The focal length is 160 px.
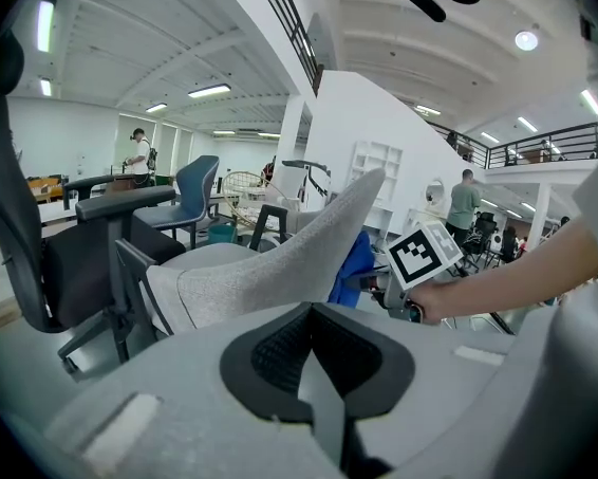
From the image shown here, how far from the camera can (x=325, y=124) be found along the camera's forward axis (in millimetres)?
3043

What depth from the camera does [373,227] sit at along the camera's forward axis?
3457 mm

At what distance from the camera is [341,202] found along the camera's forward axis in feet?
0.558

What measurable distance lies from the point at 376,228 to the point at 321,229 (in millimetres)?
3722

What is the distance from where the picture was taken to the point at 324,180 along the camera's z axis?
7.824ft

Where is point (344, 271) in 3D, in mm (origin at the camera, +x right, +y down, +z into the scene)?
(85, 60, 289)

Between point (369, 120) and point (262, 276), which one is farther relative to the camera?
point (369, 120)

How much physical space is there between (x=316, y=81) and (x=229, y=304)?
477.0 cm

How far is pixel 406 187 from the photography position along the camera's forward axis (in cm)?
291.9

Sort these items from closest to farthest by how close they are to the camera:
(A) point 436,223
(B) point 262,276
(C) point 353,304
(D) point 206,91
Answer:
(B) point 262,276 → (A) point 436,223 → (C) point 353,304 → (D) point 206,91

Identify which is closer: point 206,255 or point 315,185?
point 206,255

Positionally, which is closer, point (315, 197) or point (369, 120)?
point (315, 197)

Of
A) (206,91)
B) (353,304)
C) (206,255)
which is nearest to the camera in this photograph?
(353,304)

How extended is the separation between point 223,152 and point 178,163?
1.967 m

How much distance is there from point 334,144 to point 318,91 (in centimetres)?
149.2

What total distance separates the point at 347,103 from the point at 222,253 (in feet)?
13.263

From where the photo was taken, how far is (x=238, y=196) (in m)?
1.864

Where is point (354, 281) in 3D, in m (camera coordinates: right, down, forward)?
(0.098, 0.077, 0.272)

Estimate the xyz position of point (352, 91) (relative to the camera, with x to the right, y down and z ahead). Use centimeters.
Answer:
(118.3, -337.1, 266.3)

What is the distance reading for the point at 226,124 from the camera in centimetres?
486.0

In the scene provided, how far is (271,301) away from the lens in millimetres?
170

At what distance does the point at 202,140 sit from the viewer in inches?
214.87

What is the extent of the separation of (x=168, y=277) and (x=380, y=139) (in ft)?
12.785
